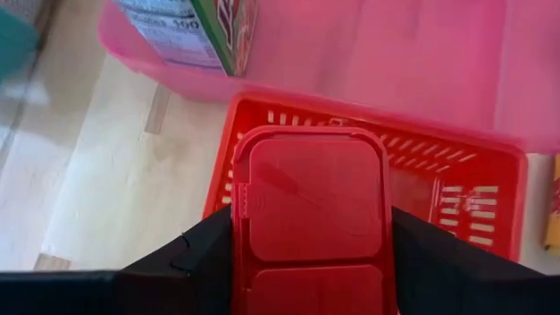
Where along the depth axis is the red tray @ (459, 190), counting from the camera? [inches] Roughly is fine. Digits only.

7

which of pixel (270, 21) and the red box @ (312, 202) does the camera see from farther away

pixel (270, 21)

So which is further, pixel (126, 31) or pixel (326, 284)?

pixel (126, 31)

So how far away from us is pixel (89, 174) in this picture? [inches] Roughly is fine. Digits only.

8

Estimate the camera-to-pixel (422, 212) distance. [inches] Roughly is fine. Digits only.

7

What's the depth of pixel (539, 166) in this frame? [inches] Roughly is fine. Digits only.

8

